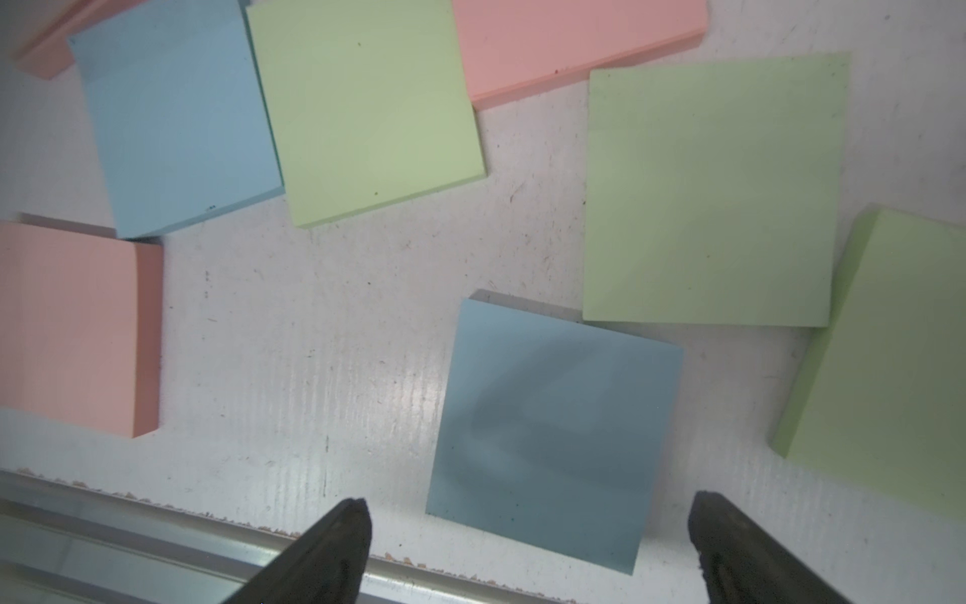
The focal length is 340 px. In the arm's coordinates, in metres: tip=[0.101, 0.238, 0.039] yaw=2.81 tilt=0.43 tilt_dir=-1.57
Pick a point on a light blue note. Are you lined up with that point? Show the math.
Light blue note: at (561, 393)
Going straight down, the gripper lands at: (524, 469)
Offset right in the image: about 0.012 m
Offset up in the image: about 0.025 m
Image right, in the arm's axes = (cos(yaw), sin(yaw)) = (cos(2.81), sin(2.81)) = (-0.946, 0.326)
Image up, in the arm's axes = (-sin(yaw), cos(yaw)) = (-0.326, -0.946)
Move = offset right * image right + offset up * image up = 0.012 * (-0.946, 0.326) + 0.025 * (-0.326, -0.946) = (-0.020, -0.020) m
Target = tip + move = (0.101, 0.238) + (-0.020, -0.020) = (0.081, 0.218) m
Distance to move = sqrt((-0.020)^2 + (-0.020)^2) = 0.028 m
Lined up (within 0.02 m)? 0.028 >= 0.02, so no
